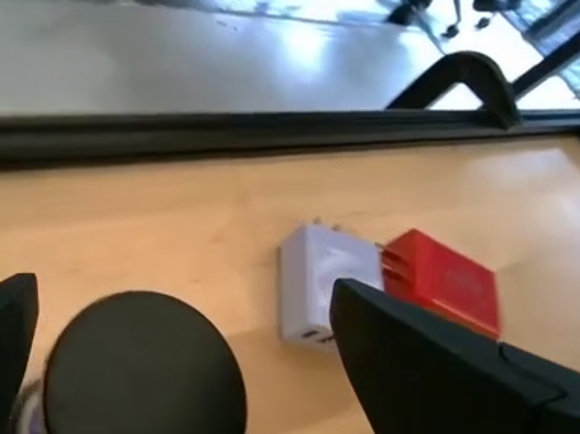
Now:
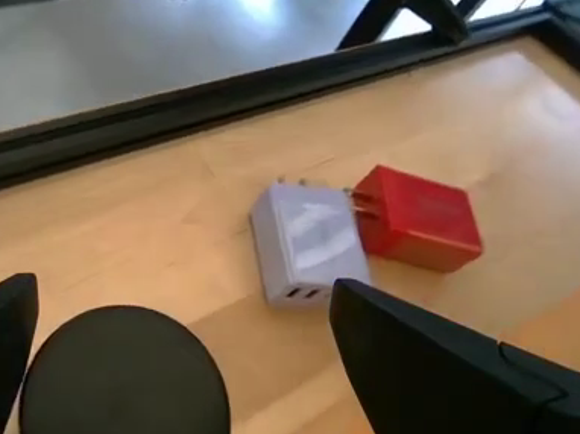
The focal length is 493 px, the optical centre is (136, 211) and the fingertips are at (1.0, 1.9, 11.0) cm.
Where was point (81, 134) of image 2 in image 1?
[127, 134]
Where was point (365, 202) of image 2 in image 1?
[393, 261]
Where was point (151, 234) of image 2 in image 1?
[178, 246]
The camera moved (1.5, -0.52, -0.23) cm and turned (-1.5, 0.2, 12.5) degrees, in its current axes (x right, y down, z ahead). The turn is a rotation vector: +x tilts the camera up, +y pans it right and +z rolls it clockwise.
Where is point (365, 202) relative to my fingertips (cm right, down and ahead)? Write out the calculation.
In image 1: (393, 261)
Lens distortion: small
Corrected for the turn = (393, 261) rotated by (1.5, -0.2, -12.5) degrees = (394, 192)
Parallax in x = 394 - 365 = 29 px
Pixels from centre = 394 - 136 = 258 px
Depth = (focal length * move right - pixels from centre * move ahead) / parallax = (493 * 1.5 - 258 * (-0.23)) / 29 = (739.5 - (-59.34)) / 29 = 798.84 / 29 = 27.5 cm
Right of the camera = (x - centre x) * depth / focal length = (365 - 136) * 27.5 / 493 = 12.8 cm
Down from the camera = (y - centre y) * depth / focal length = (202 - 211) * 27.5 / 493 = -0.5 cm
From the fingertips = (right, down, depth) - fingertips = (12.8, -0.5, 27.5) - (1.0, 1.9, 11.0) = (11.8, -2.4, 16.5) cm
Would closing now pinch that exact spot? no
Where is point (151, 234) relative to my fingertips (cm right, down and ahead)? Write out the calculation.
In image 1: (178, 246)
Lens distortion: small
Corrected for the turn = (178, 246) rotated by (1.5, -0.2, -12.5) degrees = (181, 223)
Parallax in x = 181 - 151 = 30 px
Pixels from centre = 181 - 136 = 45 px
Depth = (focal length * move right - pixels from centre * move ahead) / parallax = (493 * 1.5 - 45 * (-0.23)) / 30 = (739.5 - (-10.35)) / 30 = 749.85 / 30 = 25.0 cm
Right of the camera = (x - centre x) * depth / focal length = (151 - 136) * 25.0 / 493 = 0.8 cm
Down from the camera = (y - centre y) * depth / focal length = (234 - 211) * 25.0 / 493 = 1.2 cm
From the fingertips = (right, down, depth) - fingertips = (0.8, 1.2, 25.0) - (1.0, 1.9, 11.0) = (-0.2, -0.7, 14.0) cm
Would closing now pinch that exact spot? no
